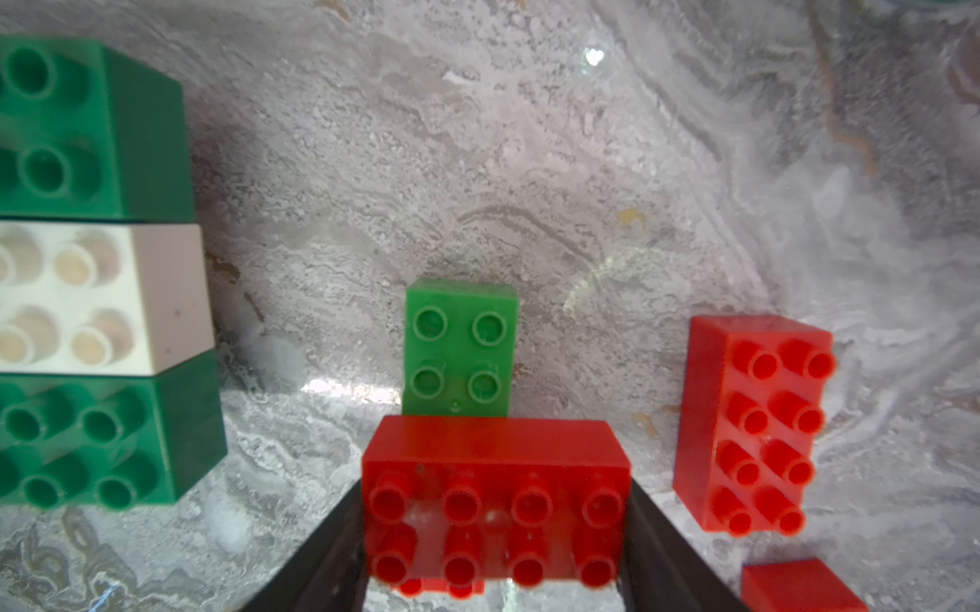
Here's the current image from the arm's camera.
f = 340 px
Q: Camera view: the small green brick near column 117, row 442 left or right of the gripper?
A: Should be left.
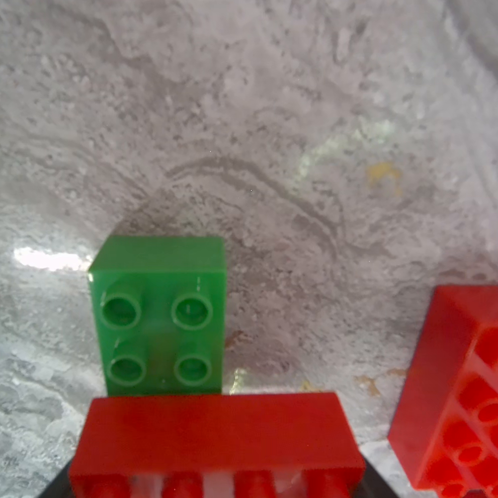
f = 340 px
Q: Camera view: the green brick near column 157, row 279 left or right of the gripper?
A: Should be left.
